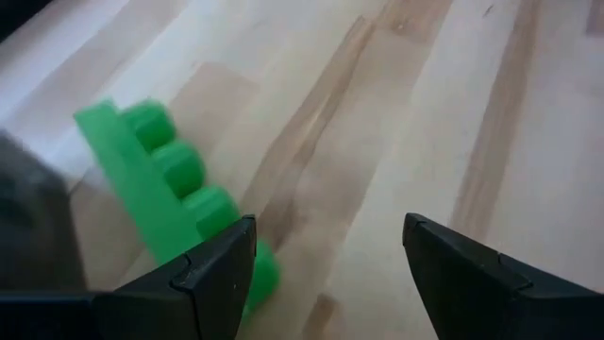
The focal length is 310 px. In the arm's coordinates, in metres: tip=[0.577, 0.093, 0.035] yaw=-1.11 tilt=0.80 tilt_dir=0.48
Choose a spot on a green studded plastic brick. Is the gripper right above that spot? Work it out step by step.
Green studded plastic brick: at (181, 211)
Where the gripper would land: (326, 256)
Error right in the picture ~ -0.068 m
Error up in the picture ~ 0.015 m
Picture right, in the arm's axes = (cos(yaw), sin(yaw)) = (cos(-1.11), sin(-1.11)) = (0.445, -0.896)
Picture up, in the arm's axes = (-sin(yaw), cos(yaw)) = (0.896, 0.445)
Move = error right * picture right + error up * picture up = -0.068 * (0.445, -0.896) + 0.015 * (0.896, 0.445) = (-0.017, 0.068) m
Goal = tip + move = (0.577, 0.093) + (-0.017, 0.068) = (0.560, 0.161) m
Length of the move = sqrt((-0.017)**2 + 0.068**2) = 0.070 m
Lined up (within 0.02 m)? 0.070 >= 0.02, so no
